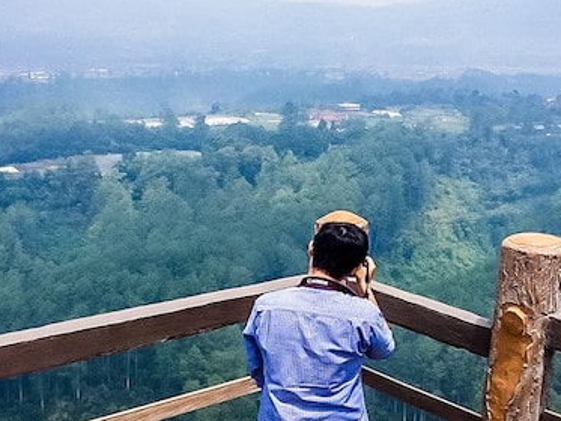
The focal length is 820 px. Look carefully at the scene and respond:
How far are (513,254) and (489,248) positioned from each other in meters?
41.7

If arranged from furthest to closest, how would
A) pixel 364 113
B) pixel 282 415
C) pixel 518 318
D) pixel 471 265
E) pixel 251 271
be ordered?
pixel 364 113 > pixel 471 265 > pixel 251 271 > pixel 518 318 > pixel 282 415

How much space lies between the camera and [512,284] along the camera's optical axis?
2.19 meters

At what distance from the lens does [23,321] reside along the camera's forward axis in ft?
97.2

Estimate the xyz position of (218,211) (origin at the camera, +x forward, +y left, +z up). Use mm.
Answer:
(44346, 3331, -45)

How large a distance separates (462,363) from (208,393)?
80.8 ft

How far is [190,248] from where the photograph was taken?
115 ft

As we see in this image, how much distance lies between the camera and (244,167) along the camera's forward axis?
50.7 m

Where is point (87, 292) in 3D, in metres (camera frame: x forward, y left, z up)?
(30.43, 7.13, -3.04)

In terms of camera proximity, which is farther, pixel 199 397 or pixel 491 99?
pixel 491 99

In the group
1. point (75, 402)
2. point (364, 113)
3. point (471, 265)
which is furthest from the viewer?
point (364, 113)

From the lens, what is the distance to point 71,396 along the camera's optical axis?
80.1ft

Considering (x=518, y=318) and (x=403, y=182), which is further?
(x=403, y=182)

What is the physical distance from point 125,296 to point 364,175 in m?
20.2

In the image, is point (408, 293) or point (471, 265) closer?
point (408, 293)

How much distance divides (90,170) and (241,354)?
2538cm

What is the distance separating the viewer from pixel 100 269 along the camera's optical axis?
32854mm

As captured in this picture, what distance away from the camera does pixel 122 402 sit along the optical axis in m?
25.0

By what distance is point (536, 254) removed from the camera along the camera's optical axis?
6.97ft

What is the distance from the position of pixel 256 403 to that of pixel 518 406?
22890mm

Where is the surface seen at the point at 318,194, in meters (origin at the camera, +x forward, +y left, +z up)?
(44.93, -2.07, 0.86)

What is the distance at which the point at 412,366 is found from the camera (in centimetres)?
2690

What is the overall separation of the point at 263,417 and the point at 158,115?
6550cm
